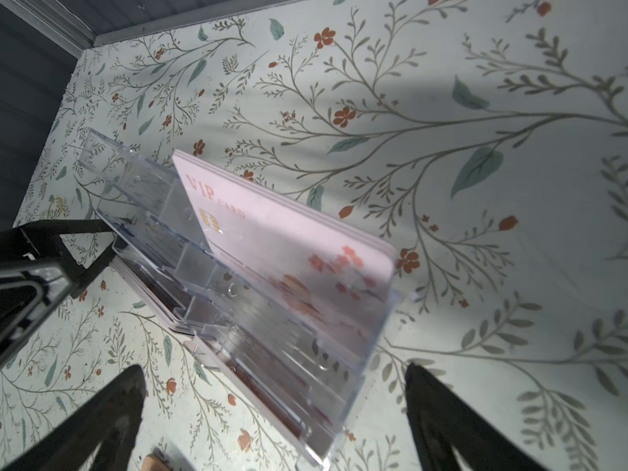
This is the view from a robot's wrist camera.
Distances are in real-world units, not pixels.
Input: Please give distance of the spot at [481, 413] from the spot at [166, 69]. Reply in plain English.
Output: Somewhere around 0.410 m.
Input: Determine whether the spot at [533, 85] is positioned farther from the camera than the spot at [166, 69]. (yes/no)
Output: no
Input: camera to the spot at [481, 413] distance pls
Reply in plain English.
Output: It's roughly 0.141 m from the lens.
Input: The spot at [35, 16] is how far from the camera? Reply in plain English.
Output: Depth: 0.385 m.
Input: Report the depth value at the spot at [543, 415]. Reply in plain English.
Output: 0.134 m.
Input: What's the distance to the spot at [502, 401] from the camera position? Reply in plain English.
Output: Depth: 0.139 m.
